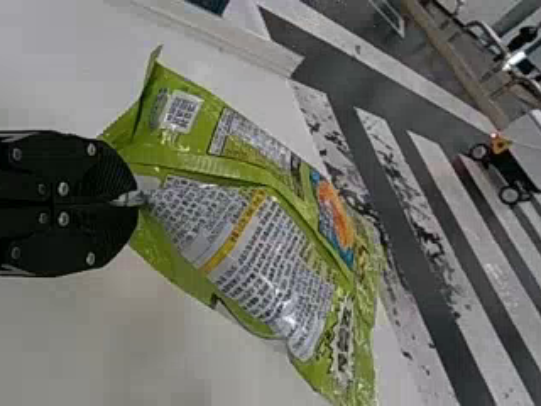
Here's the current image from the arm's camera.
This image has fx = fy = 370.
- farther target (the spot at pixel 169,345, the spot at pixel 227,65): spot at pixel 227,65
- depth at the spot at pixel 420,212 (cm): 256
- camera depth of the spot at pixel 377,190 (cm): 236
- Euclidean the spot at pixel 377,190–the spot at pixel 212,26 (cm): 197
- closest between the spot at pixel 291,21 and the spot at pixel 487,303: spot at pixel 487,303
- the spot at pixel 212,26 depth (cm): 56
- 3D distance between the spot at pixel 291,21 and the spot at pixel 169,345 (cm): 323
